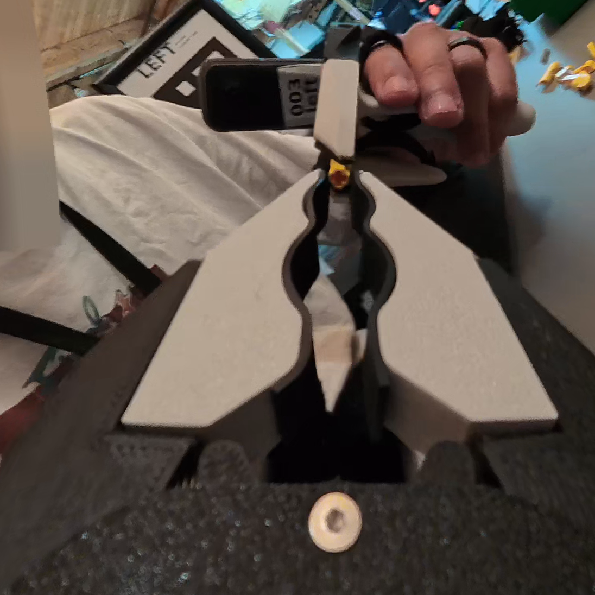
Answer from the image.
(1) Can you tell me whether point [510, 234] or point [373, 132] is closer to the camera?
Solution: point [373, 132]
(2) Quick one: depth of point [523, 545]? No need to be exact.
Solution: 5cm
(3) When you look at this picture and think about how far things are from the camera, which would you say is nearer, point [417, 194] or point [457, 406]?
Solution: point [457, 406]
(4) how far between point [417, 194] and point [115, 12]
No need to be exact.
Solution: 578cm
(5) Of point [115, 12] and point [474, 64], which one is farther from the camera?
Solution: point [115, 12]
